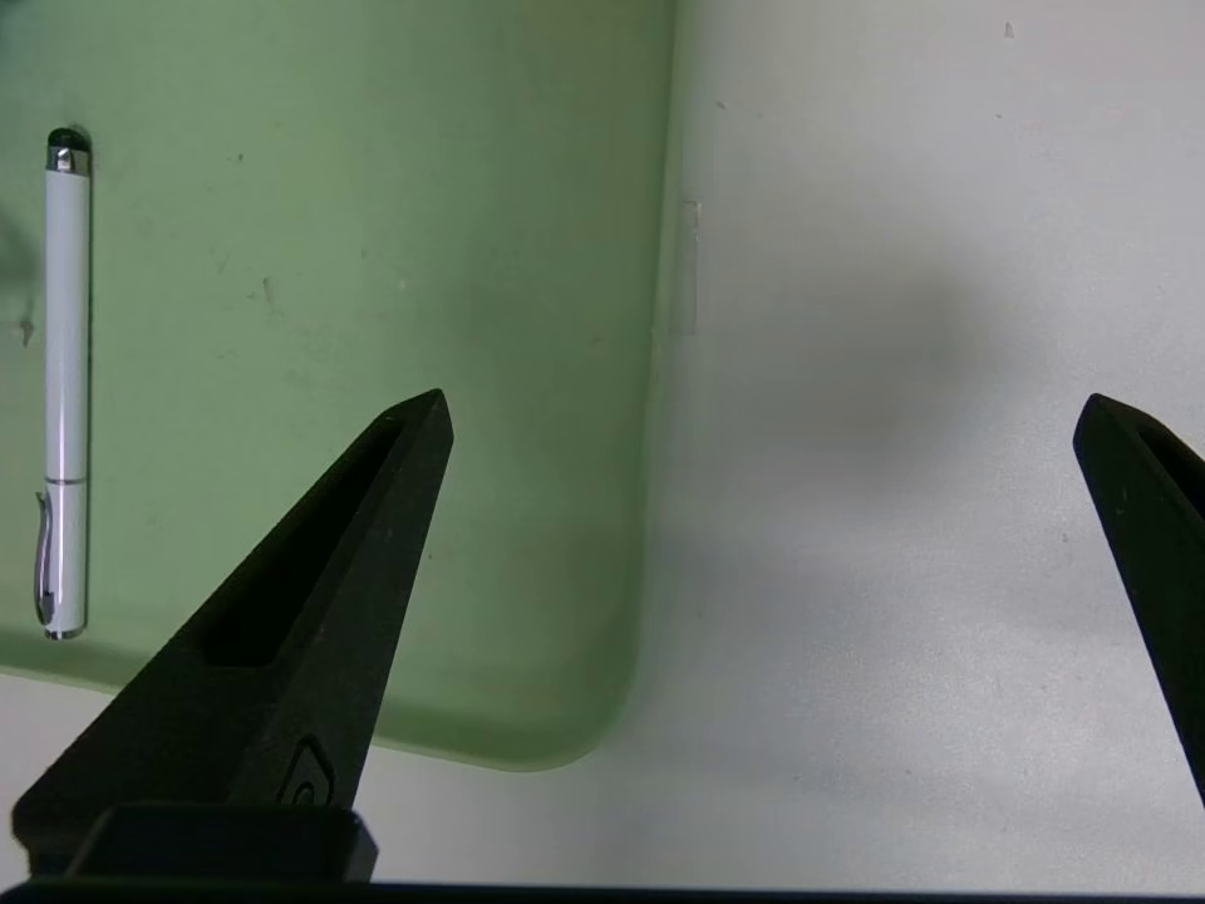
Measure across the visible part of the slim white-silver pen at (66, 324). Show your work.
Physical span ≈ 14.1 cm
Endpoints: (61, 641), (70, 128)
Span in the image = √((70 − 61)² + (641 − 128)²) = 513 px
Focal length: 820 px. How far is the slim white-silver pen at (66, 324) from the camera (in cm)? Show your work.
Depth = focal length × physical span / span in the image = 820 × 14.1 / 513 = 22.5 cm
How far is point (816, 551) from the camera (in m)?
0.198
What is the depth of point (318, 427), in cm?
21.4
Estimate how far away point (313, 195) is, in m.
0.204
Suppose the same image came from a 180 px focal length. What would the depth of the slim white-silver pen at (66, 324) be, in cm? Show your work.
Depth = focal length × physical span / span in the image = 180 × 14.1 / 513 = 4.9 cm
